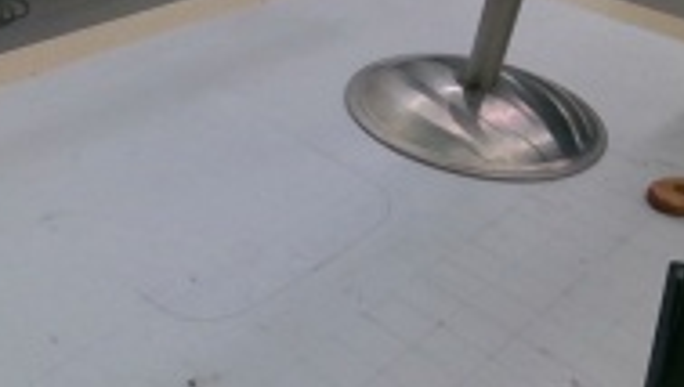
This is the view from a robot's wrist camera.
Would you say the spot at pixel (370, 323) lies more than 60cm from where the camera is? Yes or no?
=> No.
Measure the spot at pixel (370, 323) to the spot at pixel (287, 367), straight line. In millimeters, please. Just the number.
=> 45
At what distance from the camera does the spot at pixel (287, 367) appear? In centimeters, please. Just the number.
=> 29.9
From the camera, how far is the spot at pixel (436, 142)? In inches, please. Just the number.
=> 17.7
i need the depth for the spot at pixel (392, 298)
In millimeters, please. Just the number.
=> 343
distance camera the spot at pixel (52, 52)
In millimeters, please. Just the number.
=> 491
